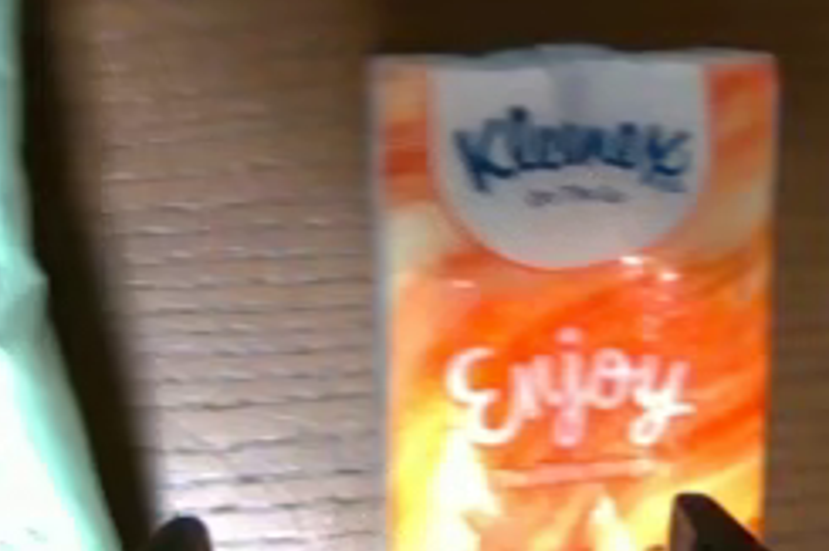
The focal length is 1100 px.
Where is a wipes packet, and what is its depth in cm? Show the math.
Pixel: (573, 160)
Edge pixels: (385, 338), (767, 325)
Size in the image = √((767 - 385)² + (338 - 325)²) = 382 px
True size ≈ 4.6 cm
Depth = focal length × true size / size in the image = 1100 × 4.6 / 382 = 13.2 cm
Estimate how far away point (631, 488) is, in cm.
13.4
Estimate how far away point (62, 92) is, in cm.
15.9
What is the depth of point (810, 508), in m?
0.175
